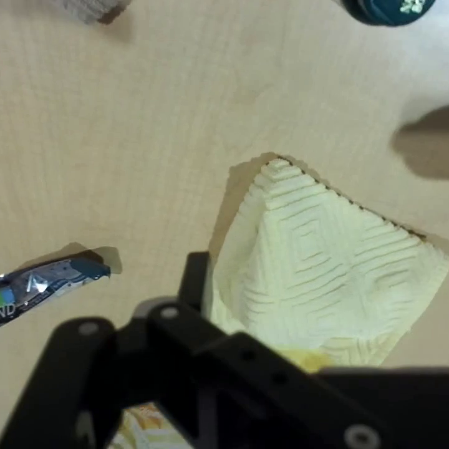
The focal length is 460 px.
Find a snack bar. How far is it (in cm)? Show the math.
Position in the image: (27, 293)
Opposite edges: (16, 270), (33, 306)
Size in the image = sqrt((33 - 16)^2 + (306 - 270)^2) = 40 px
True size ≈ 4.0 cm
Distance = focal length * true size / size in the image = 460 * 4.0 / 40 = 46.0 cm
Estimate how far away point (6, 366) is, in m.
0.529
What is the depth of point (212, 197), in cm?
41.5
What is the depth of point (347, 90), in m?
0.366
